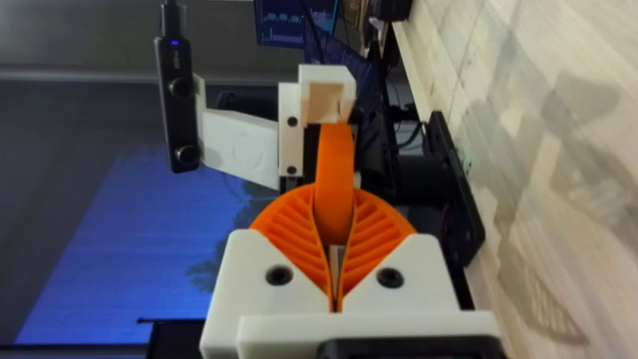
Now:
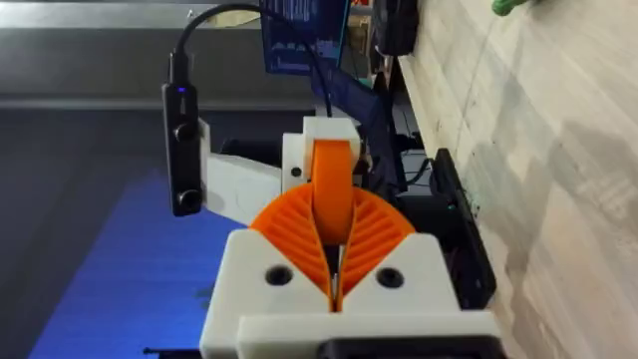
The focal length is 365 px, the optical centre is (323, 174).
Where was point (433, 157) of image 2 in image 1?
[426, 120]
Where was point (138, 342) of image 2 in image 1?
[130, 312]
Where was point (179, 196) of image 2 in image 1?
[177, 152]
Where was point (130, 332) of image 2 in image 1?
[122, 303]
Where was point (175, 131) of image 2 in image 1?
[170, 85]
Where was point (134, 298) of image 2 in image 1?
[125, 270]
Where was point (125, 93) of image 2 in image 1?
[111, 63]
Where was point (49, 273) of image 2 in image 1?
[38, 245]
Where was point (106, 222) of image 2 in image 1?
[95, 195]
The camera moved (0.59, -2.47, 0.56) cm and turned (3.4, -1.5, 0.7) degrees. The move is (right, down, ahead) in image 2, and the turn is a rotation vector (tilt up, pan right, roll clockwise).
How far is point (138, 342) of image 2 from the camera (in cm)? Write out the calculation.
Match in image 1: (130, 312)
Lens distortion: small
Without the rotation = (130, 312) rotated by (-3.4, 1.5, -0.7) degrees = (139, 338)
Disparity in y = 338 − 342 = -4 px, too small to triangulate
Estimated depth ≈ 248.3 cm
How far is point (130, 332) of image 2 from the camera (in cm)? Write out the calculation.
Match in image 1: (122, 303)
Lens distortion: small
Without the rotation = (122, 303) rotated by (-3.4, 1.5, -0.7) degrees = (132, 328)
Disparity in y = 328 − 332 = -4 px, too small to triangulate
Estimated depth ≈ 252.0 cm
